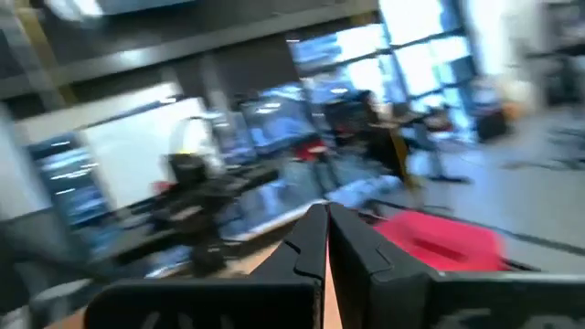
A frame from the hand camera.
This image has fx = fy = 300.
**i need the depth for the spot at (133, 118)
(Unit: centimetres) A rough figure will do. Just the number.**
305

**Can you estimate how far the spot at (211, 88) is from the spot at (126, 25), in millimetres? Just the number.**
1003

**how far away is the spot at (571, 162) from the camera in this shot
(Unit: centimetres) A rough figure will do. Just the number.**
262

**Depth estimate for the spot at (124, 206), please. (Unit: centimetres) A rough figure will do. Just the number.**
306

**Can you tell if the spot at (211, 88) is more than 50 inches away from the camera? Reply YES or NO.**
YES.

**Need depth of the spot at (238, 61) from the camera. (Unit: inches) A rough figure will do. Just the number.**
132

